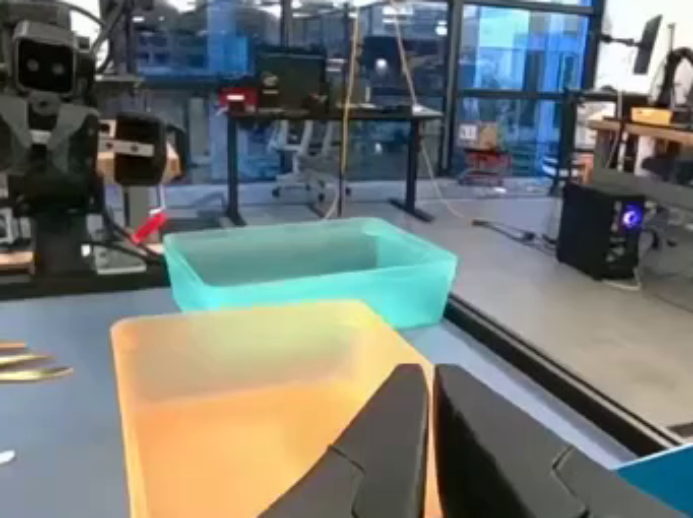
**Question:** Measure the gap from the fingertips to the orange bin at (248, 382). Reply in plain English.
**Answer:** Estimated at 40.9cm.

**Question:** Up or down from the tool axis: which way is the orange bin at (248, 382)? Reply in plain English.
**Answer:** The gripper should go down.

